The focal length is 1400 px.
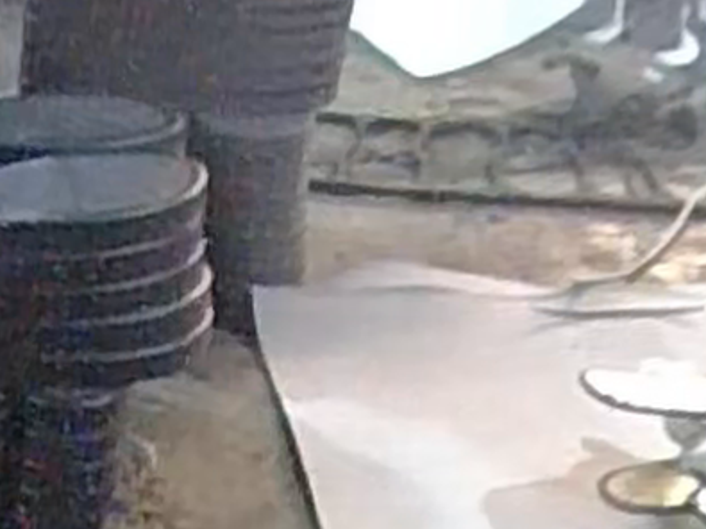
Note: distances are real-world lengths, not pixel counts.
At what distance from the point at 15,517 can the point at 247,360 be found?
0.891 feet

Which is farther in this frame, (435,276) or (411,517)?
(435,276)

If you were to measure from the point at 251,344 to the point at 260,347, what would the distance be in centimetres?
1.5

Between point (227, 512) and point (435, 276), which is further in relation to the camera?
point (435, 276)

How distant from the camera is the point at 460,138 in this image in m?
1.56

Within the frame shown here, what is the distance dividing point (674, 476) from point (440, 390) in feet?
0.69

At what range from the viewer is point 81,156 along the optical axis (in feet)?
2.75

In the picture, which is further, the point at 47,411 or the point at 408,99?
the point at 408,99

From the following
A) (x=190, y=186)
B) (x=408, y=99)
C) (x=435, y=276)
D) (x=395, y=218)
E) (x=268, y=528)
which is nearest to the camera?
(x=190, y=186)

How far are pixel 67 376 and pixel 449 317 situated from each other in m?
0.38

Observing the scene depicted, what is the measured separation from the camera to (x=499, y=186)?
1.40 meters

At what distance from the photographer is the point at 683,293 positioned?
3.910ft

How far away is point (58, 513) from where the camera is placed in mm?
873

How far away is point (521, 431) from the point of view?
3.311 ft

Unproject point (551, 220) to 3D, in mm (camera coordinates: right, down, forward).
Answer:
(188, -41, 1355)

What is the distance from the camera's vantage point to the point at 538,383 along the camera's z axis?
1.06 m

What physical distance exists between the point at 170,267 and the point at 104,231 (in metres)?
0.05

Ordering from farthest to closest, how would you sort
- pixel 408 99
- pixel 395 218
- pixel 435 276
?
pixel 408 99 > pixel 395 218 > pixel 435 276

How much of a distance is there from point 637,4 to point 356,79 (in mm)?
401

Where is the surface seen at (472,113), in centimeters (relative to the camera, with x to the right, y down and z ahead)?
(13.6, -17.3, 162.9)

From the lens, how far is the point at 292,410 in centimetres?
104.1

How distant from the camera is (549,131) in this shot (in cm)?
159.9

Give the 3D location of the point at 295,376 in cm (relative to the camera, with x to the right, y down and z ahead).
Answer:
(-4.4, 8.5, 106.9)
